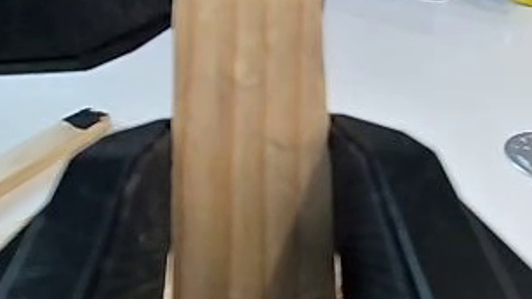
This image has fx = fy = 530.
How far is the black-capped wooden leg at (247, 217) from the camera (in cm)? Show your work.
Actual size: about 2.6 cm
Opposite edges: (172, 217), (331, 217)
Size in pixels = 331 - 172 = 159 px
Distance = focal length * actual size / size in pixels = 530 * 2.6 / 159 = 8.7 cm
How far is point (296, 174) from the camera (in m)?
0.09
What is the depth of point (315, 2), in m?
0.10
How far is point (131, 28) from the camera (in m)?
0.12
